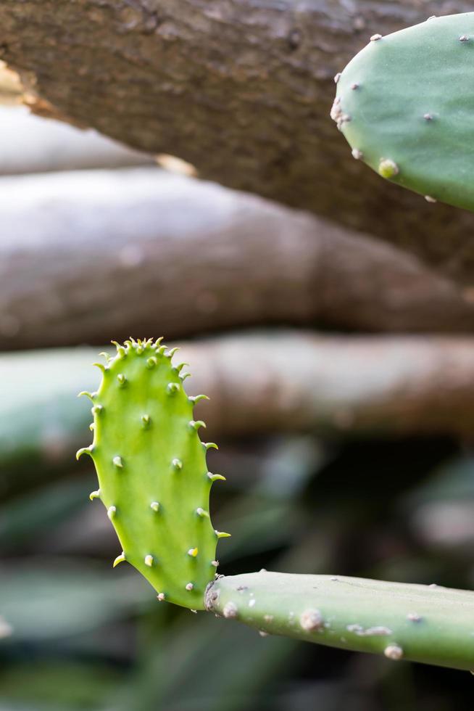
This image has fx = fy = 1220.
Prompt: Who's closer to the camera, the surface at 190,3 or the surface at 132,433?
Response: surface at 132,433

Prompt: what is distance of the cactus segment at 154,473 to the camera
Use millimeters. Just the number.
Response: 408

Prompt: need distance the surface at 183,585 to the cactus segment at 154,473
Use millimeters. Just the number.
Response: 39

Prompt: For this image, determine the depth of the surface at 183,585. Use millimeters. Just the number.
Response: 411

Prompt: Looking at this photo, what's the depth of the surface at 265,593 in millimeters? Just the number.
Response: 381

